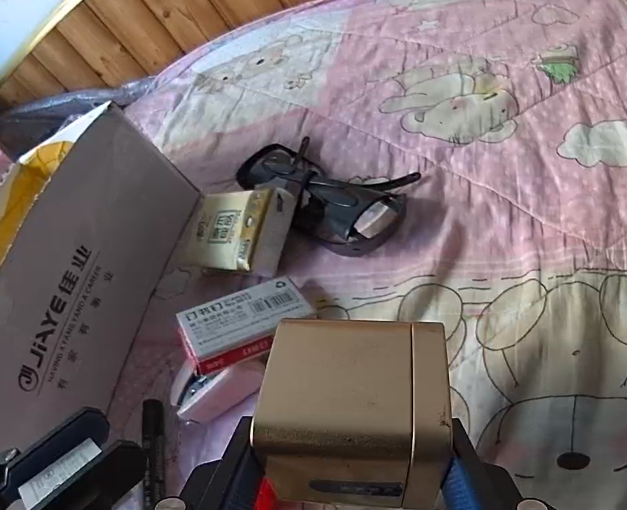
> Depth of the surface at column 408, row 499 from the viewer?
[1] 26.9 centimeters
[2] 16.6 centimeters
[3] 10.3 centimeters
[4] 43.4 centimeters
3
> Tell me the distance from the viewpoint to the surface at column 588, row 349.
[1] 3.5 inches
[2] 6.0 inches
2
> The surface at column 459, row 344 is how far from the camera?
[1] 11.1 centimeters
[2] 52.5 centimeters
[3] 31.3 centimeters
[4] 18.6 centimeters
4
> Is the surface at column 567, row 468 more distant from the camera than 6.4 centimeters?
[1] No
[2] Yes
2
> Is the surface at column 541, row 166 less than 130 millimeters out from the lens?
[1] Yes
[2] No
2
